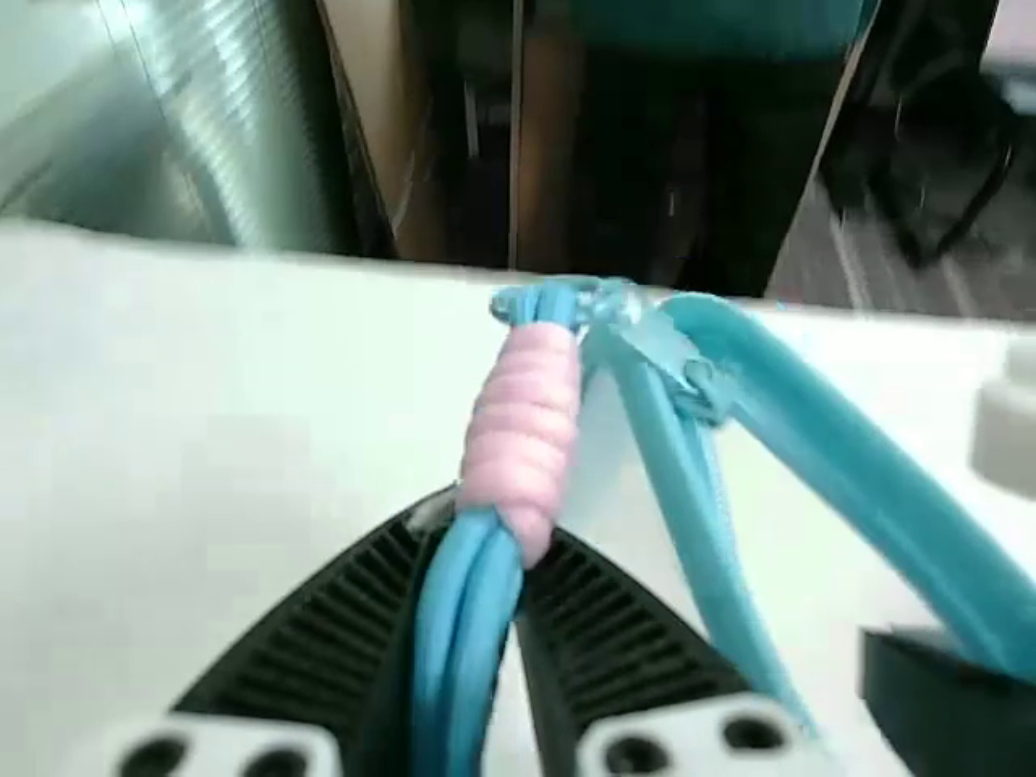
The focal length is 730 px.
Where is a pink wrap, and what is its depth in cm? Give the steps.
Position in the image: (522, 424)
Edges: (468, 430), (570, 453)
Size in pixels = sqrt((570 - 468)**2 + (453 - 430)**2) = 105 px
Actual size ~ 1.8 cm
Depth = focal length * actual size / size in pixels = 730 * 1.8 / 105 = 12.5 cm
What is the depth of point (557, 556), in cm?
11.5
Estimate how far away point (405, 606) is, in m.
0.10
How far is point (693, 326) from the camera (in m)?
0.14
